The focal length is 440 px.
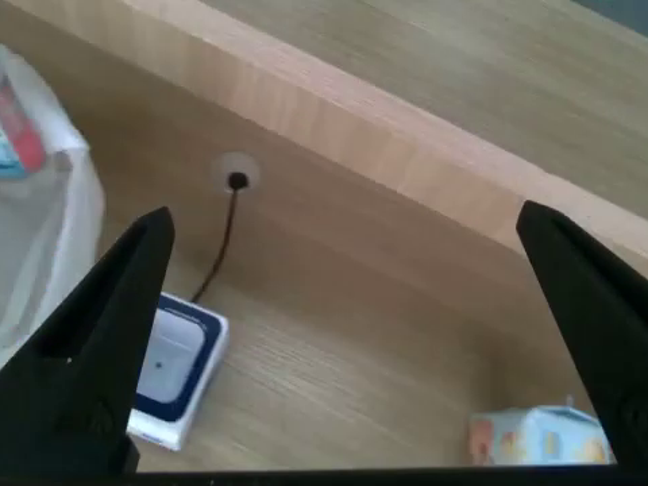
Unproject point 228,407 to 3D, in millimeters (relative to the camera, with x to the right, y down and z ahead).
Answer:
(-88, 153, 406)

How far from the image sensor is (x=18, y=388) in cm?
6.7

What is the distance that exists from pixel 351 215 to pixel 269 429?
9.76 inches

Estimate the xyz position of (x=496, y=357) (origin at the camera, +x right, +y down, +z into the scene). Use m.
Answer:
(0.190, 0.126, 0.491)

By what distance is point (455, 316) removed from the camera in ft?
1.638

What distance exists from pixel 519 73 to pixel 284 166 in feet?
0.889

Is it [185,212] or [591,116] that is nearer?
[591,116]

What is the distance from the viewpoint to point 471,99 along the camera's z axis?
0.992ft

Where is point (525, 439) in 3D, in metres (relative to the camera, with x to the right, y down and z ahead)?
(0.166, 0.162, 0.366)

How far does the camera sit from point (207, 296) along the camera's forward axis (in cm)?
43.7

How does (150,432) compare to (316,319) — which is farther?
(316,319)

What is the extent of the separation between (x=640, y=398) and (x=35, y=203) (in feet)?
1.565

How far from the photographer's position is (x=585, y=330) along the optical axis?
9.4cm

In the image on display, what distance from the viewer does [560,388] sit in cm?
49.3

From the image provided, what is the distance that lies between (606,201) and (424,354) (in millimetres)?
248

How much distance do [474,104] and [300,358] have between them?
28.2 cm

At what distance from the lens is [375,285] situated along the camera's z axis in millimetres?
493

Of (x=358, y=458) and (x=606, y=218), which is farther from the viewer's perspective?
(x=358, y=458)

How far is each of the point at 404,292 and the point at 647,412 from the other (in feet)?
1.385

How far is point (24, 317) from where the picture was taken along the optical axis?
384 mm

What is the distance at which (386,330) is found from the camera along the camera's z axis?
47.6cm
